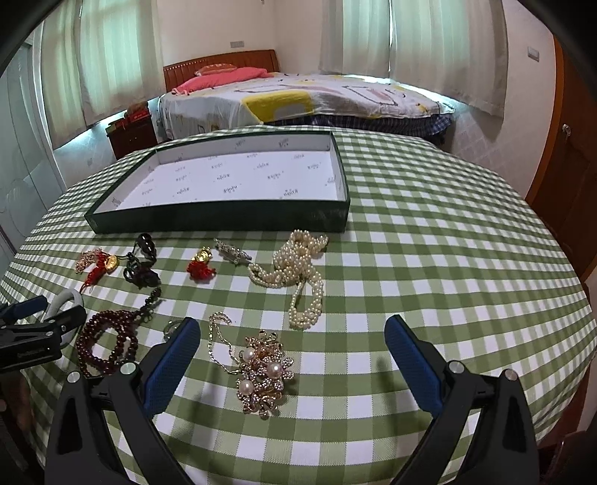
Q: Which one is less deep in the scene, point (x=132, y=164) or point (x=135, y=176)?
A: point (x=135, y=176)
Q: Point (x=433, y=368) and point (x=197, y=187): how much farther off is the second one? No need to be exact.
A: 0.22 metres
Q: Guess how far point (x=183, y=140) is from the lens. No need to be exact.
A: 0.47 metres
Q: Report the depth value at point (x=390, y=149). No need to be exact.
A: 0.36 metres
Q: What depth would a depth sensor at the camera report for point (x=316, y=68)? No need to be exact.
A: 1.74 metres
